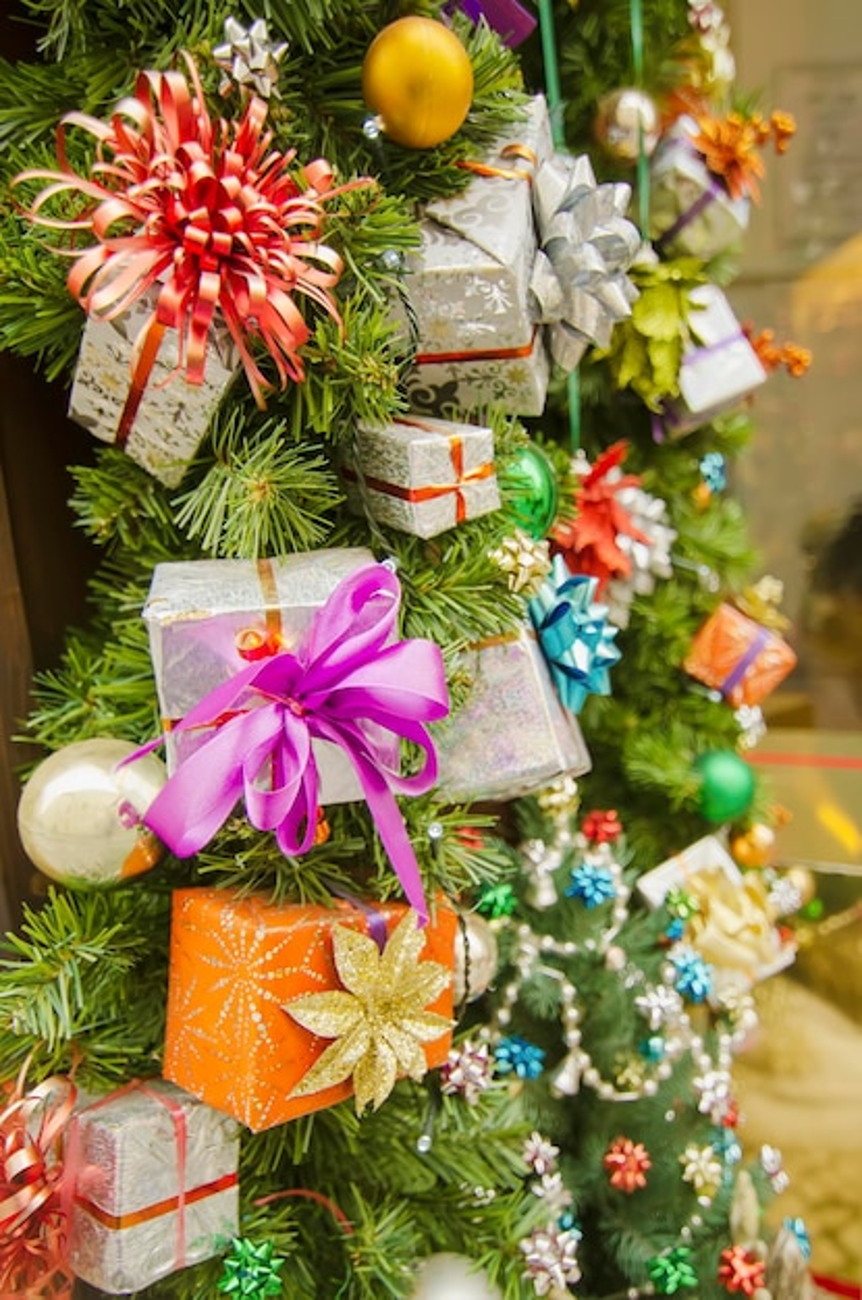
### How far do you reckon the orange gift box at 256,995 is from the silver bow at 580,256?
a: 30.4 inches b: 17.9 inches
b

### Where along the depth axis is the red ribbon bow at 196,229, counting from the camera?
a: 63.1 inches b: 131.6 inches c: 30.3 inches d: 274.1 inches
c

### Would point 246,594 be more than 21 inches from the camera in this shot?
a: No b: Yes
b

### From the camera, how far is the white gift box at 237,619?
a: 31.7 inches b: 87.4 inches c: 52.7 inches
a

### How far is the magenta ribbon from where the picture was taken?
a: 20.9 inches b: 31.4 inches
b

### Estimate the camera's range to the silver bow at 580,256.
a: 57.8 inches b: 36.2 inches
b

